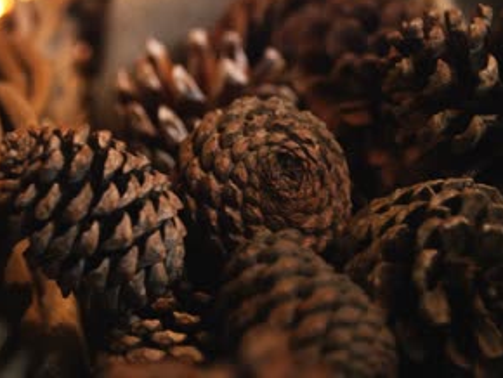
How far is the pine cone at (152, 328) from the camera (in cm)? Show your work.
Endpoints: (106, 339), (208, 339)
True span ≈ 4.4 cm
Span in pixels = 208 - 106 = 102 px
Focal length ≈ 850 px
Depth = focal length · true span / span in pixels = 850 · 4.4 / 102 = 36.7 cm
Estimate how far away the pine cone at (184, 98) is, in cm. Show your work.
Endpoints: (126, 136), (275, 49)
True span ≈ 10.3 cm
Span in pixels = √((275 - 126)² + (136 - 49)²) = 173 px
Depth = focal length · true span / span in pixels = 850 · 10.3 / 173 = 50.6 cm
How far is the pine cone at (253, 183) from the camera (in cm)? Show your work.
Endpoints: (175, 182), (351, 182)
True span ≈ 8.0 cm
Span in pixels = 351 - 175 = 176 px
Depth = focal length · true span / span in pixels = 850 · 8.0 / 176 = 38.6 cm
